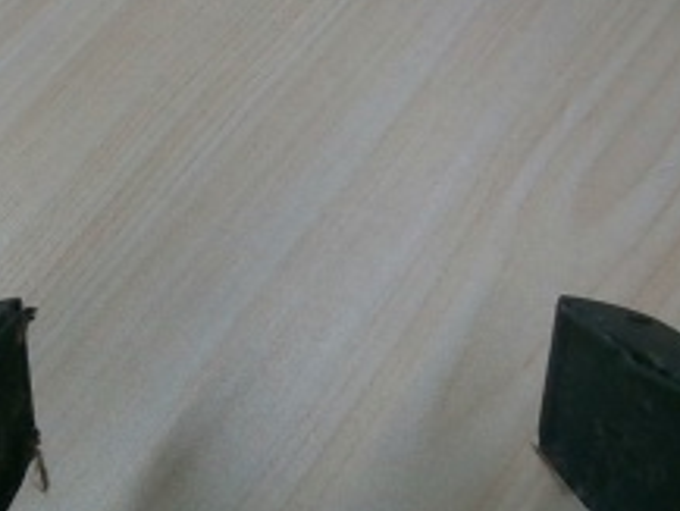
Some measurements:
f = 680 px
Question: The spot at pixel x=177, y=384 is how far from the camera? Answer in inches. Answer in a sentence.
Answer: The distance between the lens and the spot at pixel x=177, y=384 is 4.9 in.

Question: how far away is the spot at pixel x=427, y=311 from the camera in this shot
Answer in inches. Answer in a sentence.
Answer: Seen from the camera, the spot at pixel x=427, y=311 lies at a depth of 5.1 in.

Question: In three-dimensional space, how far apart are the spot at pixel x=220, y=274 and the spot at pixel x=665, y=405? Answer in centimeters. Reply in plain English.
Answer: Straight-line distance, the spot at pixel x=220, y=274 to the spot at pixel x=665, y=405: 8.4 cm.

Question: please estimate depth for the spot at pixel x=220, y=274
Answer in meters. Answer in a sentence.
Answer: From the lens, the spot at pixel x=220, y=274 is about 0.135 m away.

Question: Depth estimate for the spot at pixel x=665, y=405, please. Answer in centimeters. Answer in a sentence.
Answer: The distance from the camera to the spot at pixel x=665, y=405 is 7.5 cm.

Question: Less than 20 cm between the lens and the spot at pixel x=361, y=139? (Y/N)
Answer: Y

